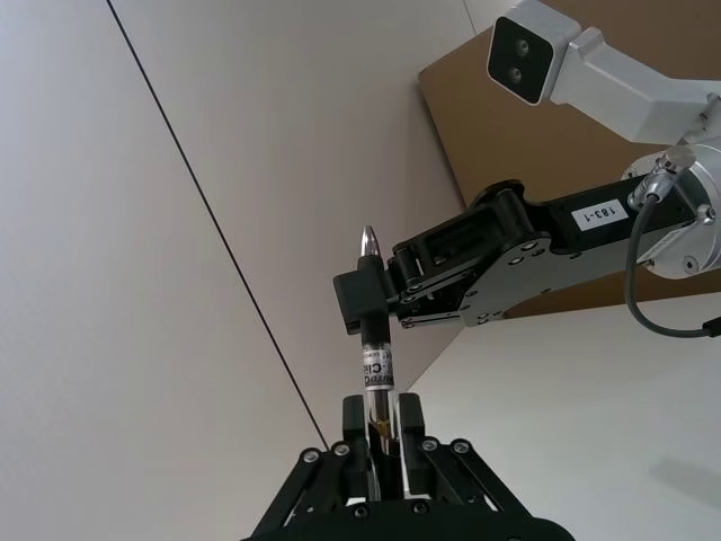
1. In terms of distance from the camera, does the spot at pixel [32, 313] exceed the spot at pixel [277, 374]? Return JSON.
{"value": false}
2. Camera distance of the spot at pixel [533, 121], in inches? Return JSON.
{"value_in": 31.6}
3. How do the pen and the spot at pixel [220, 355] compare, which is closer to the camera? Return JSON.
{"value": "pen"}
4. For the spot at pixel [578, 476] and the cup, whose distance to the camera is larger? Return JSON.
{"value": null}
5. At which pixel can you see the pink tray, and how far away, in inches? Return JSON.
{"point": null, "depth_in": null}
